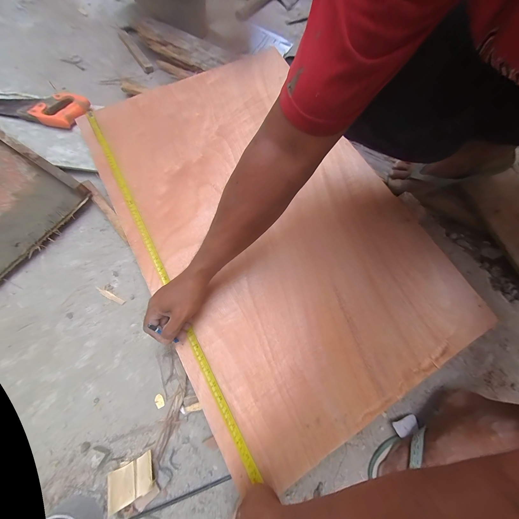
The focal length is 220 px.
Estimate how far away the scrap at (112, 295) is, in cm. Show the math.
Edges: (96, 287), (124, 304)
Actual size ≈ 7.2 cm
Apparent size = √((124 − 96)² + (304 − 287)²) = 33 px
Depth = focal length × actual size ÷ apparent size = 220 × 7.2 ÷ 33 = 48.0 cm
